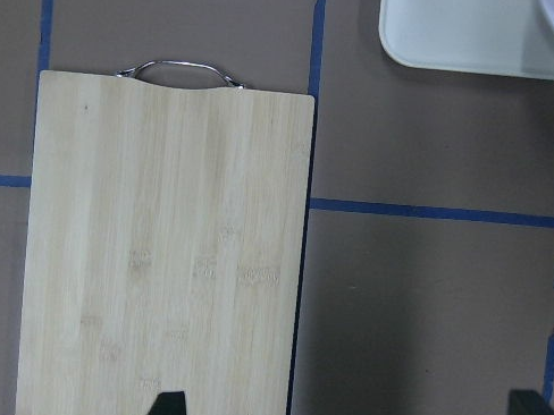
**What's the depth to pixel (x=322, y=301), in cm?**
About 47.7 centimeters

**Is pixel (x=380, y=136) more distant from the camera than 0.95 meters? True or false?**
False

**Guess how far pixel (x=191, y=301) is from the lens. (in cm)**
About 47.6 centimeters

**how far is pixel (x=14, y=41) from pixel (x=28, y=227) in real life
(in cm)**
About 16.5 centimeters

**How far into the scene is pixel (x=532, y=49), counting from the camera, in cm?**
About 45.7 centimeters

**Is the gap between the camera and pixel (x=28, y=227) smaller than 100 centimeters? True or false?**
True

